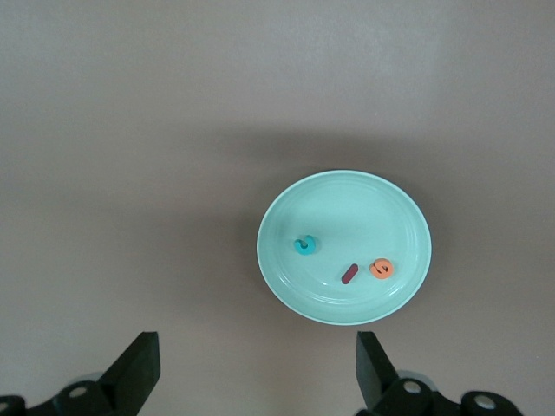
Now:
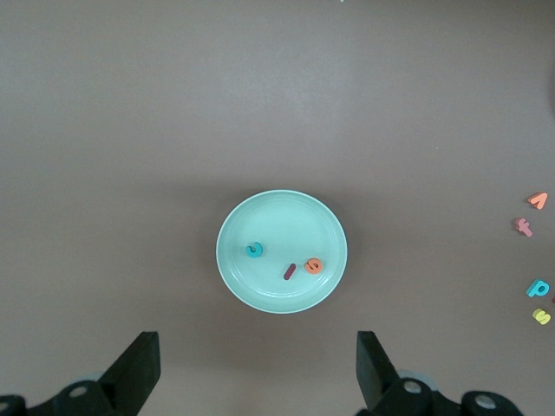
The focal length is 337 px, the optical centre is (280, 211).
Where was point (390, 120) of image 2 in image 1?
[516, 66]
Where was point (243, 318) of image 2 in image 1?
[288, 323]
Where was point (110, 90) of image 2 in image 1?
[122, 34]
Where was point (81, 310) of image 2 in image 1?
[106, 300]
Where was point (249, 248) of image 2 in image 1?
[298, 242]
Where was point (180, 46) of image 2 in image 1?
out of view
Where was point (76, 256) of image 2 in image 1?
[97, 241]
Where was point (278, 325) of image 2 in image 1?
[332, 334]
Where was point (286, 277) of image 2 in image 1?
[345, 281]
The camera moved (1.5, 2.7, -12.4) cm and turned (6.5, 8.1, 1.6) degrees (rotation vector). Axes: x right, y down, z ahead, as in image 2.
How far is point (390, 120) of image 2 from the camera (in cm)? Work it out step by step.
In image 1: (516, 66)
Lens distortion: small
Corrected for the turn = (516, 66) rotated by (-6.5, -8.1, -1.6) degrees = (441, 114)
Parallax in x = 441 − 390 = 51 px
Pixels from centre = 441 − 280 = 161 px
Depth = (focal length × move right − pixels from centre × move ahead) / parallax = (337 × 1.5 − 161 × (-12.4)) / 51 = (505.5 − (-1996.4)) / 51 = 2501.9 / 51 = 49.1 cm
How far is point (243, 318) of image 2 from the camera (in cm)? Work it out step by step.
In image 1: (288, 323)
Lens distortion: small
Corrected for the turn = (288, 323) rotated by (-6.5, -8.1, -1.6) degrees = (243, 369)
Parallax in y = 369 − 318 = 51 px
Pixels from centre = 369 − 211 = 158 px
Depth = (focal length × move down − pixels from centre × move ahead) / parallax = (337 × 2.7 − 158 × (-12.4)) / 51 = (909.9 − (-1959.2)) / 51 = 2869.1 / 51 = 56.3 cm
